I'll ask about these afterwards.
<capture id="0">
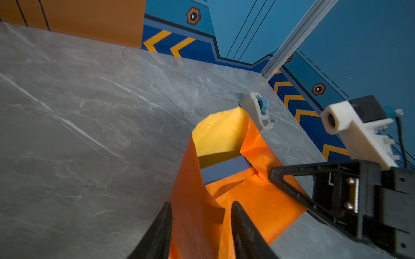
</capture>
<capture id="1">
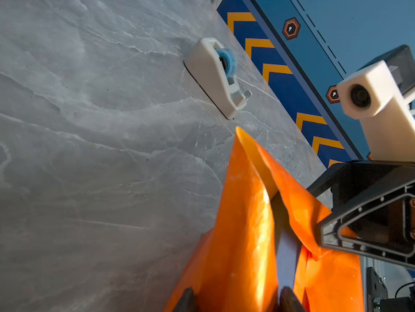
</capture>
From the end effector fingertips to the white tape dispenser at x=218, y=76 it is 32 cm.
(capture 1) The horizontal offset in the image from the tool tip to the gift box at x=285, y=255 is 3 cm to the right.
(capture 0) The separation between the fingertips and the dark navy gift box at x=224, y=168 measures 7 cm.
